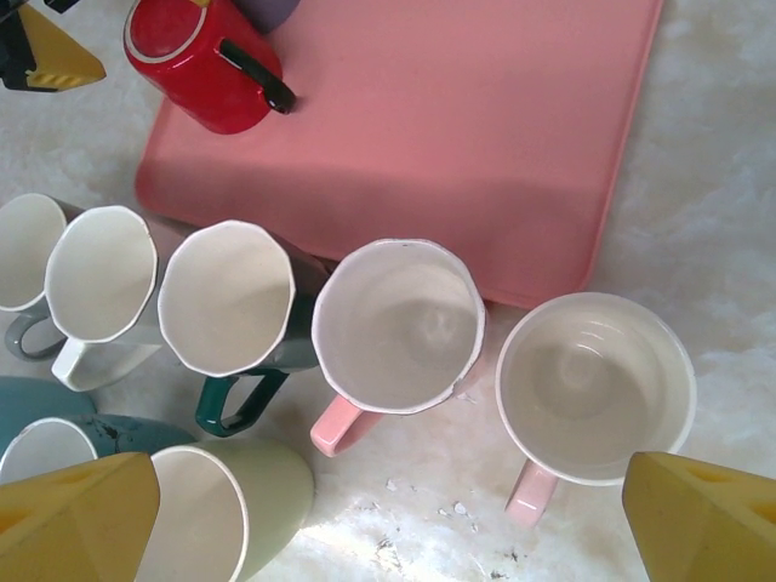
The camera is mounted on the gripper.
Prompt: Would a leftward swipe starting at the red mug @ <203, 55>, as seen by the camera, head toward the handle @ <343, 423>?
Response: No.

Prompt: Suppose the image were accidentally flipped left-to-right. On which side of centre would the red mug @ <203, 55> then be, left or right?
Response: Right.

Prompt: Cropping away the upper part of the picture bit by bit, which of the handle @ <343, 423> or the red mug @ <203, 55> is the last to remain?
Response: The handle.

